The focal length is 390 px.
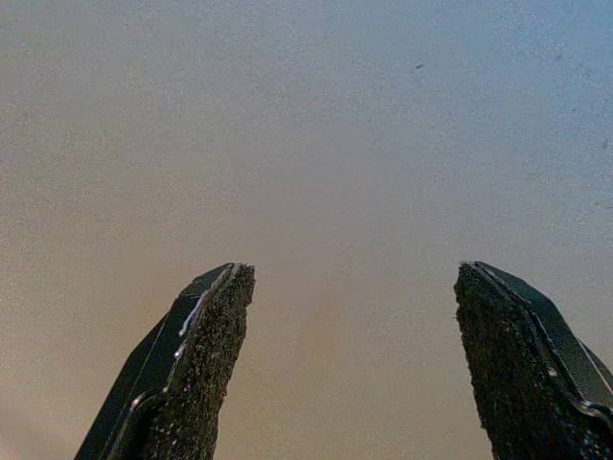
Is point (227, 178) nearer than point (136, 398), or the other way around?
point (136, 398)

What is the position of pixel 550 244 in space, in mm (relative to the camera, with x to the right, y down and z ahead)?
(146, 10, 235)

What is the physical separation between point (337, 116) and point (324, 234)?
77 millimetres

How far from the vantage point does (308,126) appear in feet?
0.69

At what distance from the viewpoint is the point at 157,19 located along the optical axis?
18.8 centimetres

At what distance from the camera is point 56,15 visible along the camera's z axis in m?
0.19

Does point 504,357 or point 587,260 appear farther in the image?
point 587,260

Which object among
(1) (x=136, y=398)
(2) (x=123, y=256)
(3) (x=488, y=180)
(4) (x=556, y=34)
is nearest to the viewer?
(1) (x=136, y=398)

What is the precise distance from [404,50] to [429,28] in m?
0.01

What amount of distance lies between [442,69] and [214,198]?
0.15 meters

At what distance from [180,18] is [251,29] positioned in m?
0.04

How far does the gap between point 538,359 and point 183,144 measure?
20.6cm

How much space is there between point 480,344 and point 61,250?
300mm

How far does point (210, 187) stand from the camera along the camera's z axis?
24.0 centimetres

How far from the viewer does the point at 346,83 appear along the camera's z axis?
0.640 feet

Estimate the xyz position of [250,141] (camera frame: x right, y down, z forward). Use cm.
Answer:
(-3.3, -4.9, 21.9)

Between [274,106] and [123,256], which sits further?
[123,256]

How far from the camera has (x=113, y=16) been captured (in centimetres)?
19.0

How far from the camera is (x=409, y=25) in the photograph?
17.6 cm

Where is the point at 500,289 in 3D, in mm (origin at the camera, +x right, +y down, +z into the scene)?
(44, 14, 89)

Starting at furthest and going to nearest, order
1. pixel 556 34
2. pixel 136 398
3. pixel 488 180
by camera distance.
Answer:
pixel 488 180 > pixel 556 34 > pixel 136 398

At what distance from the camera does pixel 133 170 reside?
0.786ft

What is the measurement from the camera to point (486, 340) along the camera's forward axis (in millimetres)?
92
